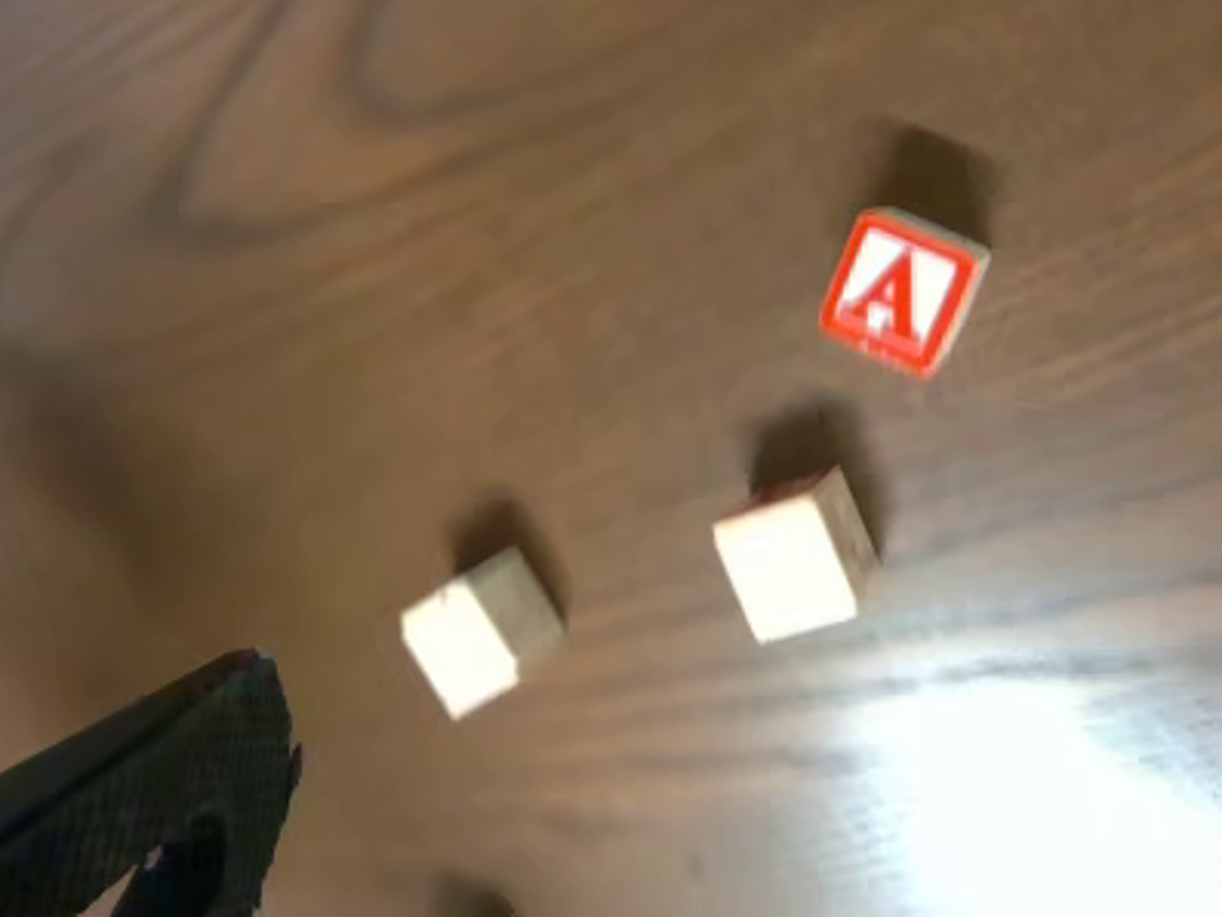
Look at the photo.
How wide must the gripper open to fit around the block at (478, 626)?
Around 0.040 metres.
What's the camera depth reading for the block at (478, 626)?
Around 0.285 metres.
